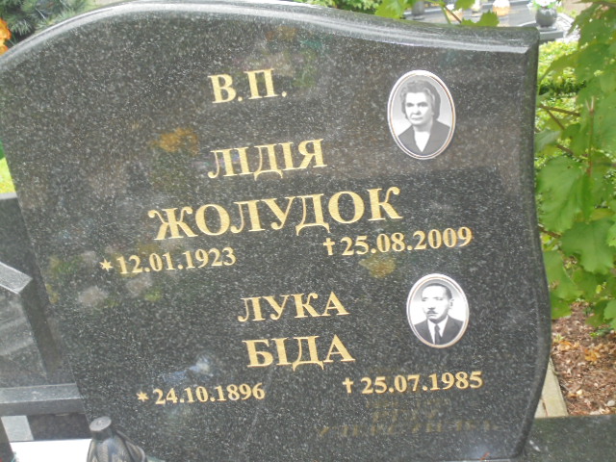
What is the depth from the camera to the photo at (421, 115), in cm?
100.0
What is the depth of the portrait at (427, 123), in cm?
100.2
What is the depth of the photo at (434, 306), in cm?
110.0
